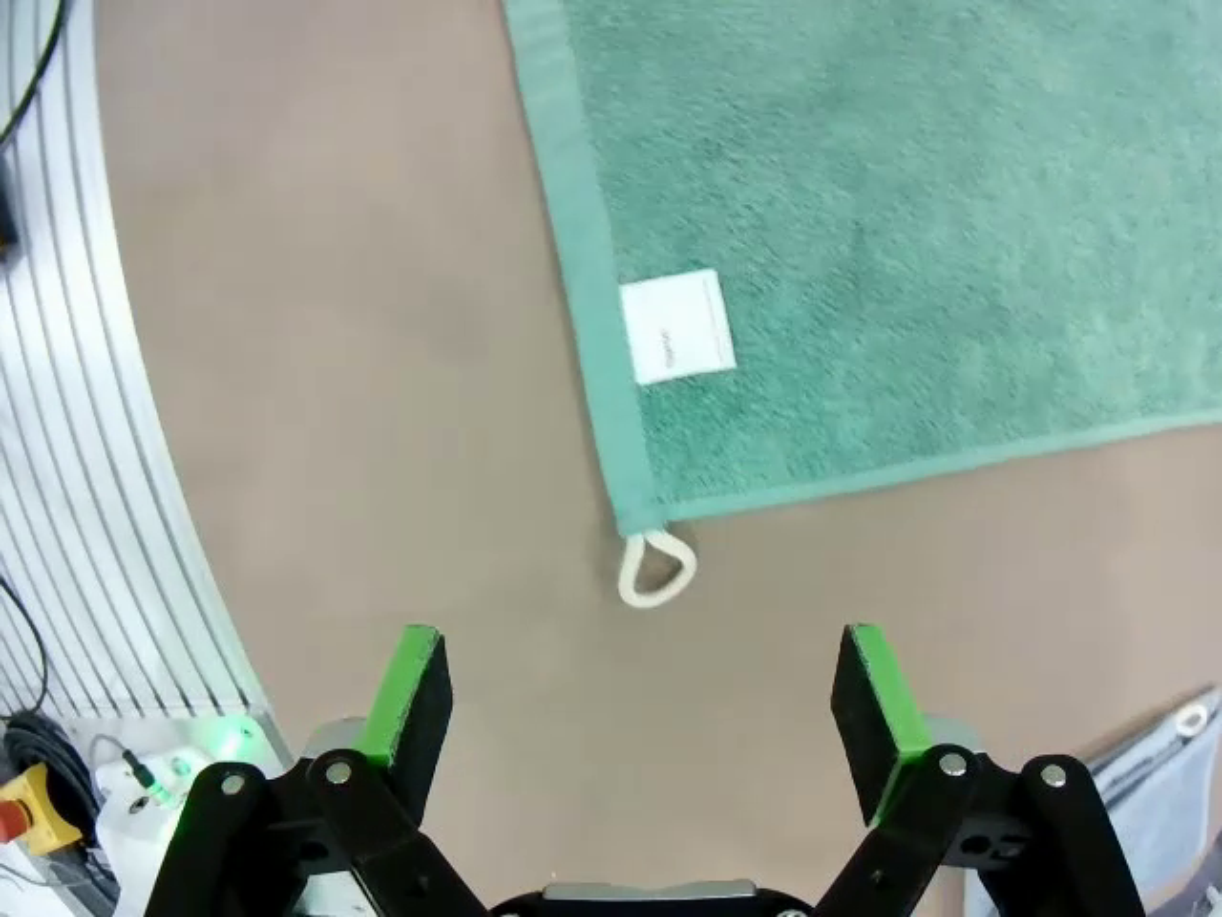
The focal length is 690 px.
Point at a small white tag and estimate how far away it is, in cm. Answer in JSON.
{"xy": [676, 323], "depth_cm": 22.0}
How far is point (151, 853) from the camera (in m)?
0.362
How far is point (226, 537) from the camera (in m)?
0.246
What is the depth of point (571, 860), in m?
0.301
